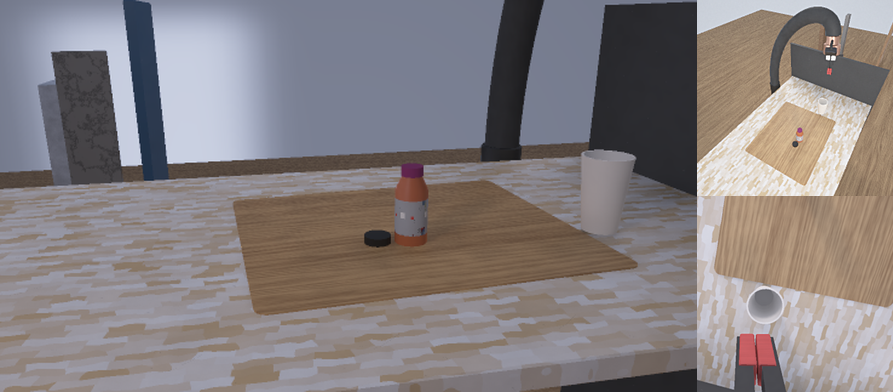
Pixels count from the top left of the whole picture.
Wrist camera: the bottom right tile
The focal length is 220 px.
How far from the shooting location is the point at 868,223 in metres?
0.538

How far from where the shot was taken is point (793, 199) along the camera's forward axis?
504mm

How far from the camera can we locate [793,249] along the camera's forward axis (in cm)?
52.0

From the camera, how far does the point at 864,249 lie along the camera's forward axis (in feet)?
1.789

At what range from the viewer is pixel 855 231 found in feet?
1.758

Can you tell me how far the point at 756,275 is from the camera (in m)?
0.515

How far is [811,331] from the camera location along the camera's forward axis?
0.559 meters

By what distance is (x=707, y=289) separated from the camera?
1.651 feet

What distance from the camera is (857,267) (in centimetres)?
54.9
